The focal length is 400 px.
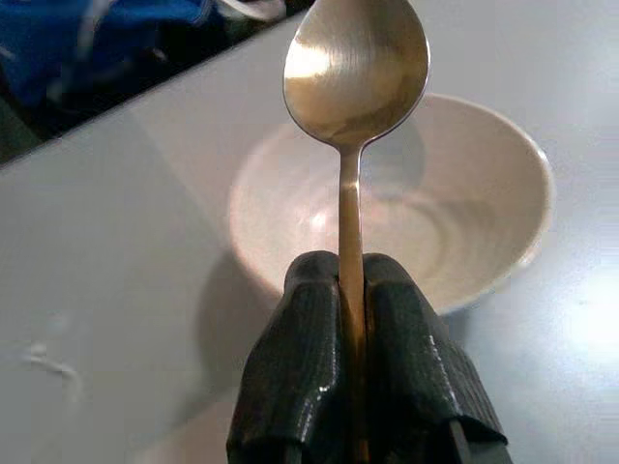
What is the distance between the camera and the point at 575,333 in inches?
7.32

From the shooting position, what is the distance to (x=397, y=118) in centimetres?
11.9

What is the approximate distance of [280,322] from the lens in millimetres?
68

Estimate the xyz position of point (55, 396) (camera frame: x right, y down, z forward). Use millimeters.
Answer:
(-154, 98, 233)

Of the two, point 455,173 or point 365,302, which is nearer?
point 365,302

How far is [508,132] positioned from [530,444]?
0.475ft

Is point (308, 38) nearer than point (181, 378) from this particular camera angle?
Yes

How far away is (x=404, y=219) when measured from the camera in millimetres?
233

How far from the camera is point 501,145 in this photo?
0.205 metres

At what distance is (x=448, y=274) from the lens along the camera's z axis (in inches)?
8.14

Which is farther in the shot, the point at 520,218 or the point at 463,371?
the point at 520,218

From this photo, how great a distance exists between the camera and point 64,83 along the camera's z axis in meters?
0.504

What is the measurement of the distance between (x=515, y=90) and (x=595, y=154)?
0.088 metres

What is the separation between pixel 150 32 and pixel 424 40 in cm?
48.5

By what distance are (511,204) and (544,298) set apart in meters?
0.051

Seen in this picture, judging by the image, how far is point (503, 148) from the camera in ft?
0.671

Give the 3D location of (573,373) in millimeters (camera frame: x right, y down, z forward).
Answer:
(116, 63, 176)
